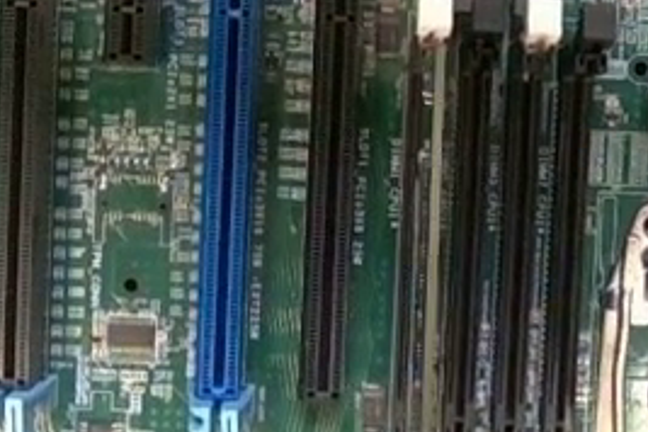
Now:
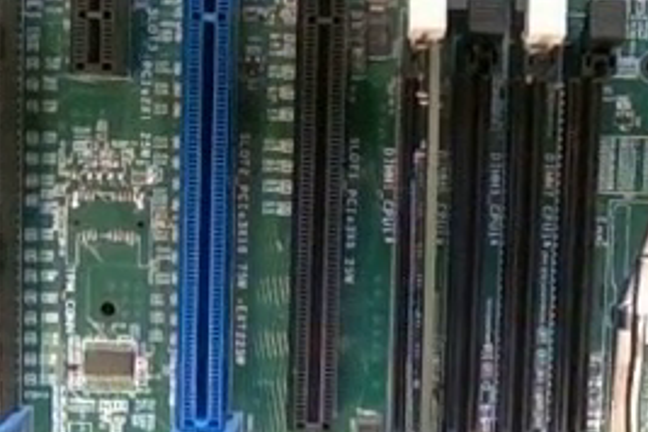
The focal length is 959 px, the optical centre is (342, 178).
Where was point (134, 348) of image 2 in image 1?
[155, 322]
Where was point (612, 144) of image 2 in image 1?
[602, 139]
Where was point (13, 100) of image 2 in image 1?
[48, 88]
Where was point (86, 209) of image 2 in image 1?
[113, 191]
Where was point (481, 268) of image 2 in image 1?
[480, 251]
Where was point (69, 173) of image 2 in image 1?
[97, 157]
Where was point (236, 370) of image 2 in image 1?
[251, 343]
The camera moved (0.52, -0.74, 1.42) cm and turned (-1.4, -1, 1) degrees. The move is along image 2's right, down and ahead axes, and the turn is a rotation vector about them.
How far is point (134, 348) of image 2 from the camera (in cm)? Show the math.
Match in image 1: (155, 322)
Lens distortion: small
With the camera's turn undone = (155, 322) rotated by (1.4, 1, -1) degrees = (175, 301)
Shift in y = 301 − 348 = -47 px
Pixels from centre = 301 − 178 = 123 px
Depth = (focal length × move down − pixels from centre × move ahead) / shift = (959 × (-0.74) − 123 × 1.42) / (-47) = (-709.66 − 174.66) / (-47) = -884.32 / (-47) = 18.8 cm
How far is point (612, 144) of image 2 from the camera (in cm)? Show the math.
Match in image 1: (602, 139)
Lens distortion: small
With the camera's turn undone = (602, 139) rotated by (1.4, 1, -1) degrees = (619, 111)
Shift in y = 111 − 144 = -33 px
Pixels from centre = 111 − 178 = -67 px
Depth = (focal length × move down − pixels from centre × move ahead) / shift = (959 × (-0.74) − (-67) × 1.42) / (-33) = (-709.66 − (-95.14)) / (-33) = -614.52 / (-33) = 18.6 cm
